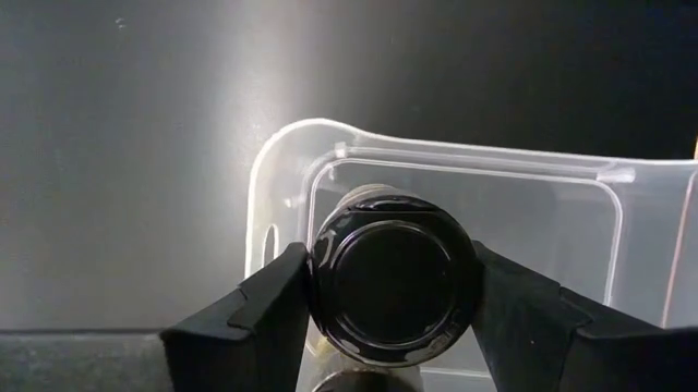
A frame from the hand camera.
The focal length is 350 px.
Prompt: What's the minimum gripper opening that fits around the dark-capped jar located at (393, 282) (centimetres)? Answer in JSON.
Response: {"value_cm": 4.6}

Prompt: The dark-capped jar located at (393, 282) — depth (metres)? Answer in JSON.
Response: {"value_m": 0.091}

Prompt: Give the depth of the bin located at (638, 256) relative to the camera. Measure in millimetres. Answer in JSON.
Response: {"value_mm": 205}

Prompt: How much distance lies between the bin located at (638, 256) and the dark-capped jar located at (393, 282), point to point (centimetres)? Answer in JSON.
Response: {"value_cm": 19.4}

